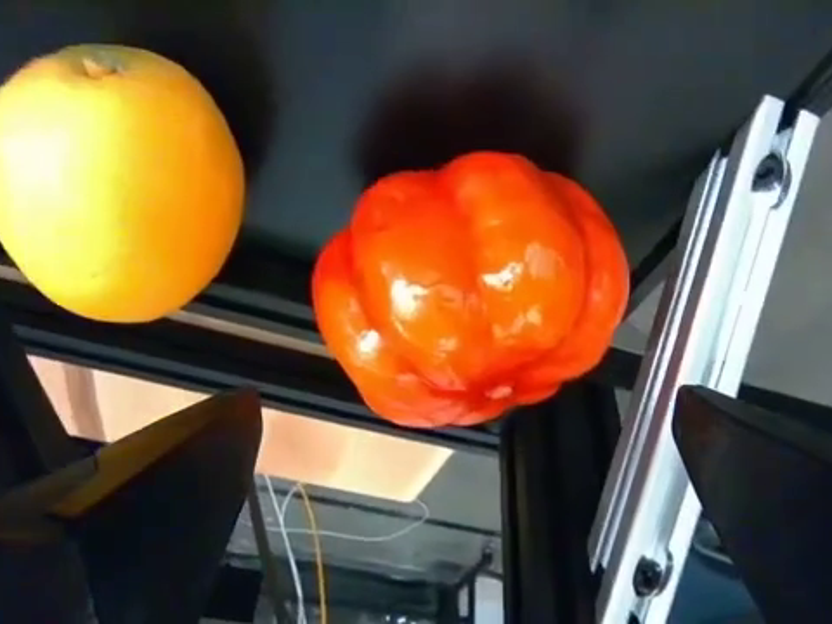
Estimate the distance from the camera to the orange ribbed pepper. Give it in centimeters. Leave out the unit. 12.7
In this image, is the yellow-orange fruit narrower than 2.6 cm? Nope
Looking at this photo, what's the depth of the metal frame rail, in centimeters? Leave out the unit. 14.3
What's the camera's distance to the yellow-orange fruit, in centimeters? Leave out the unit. 12.3
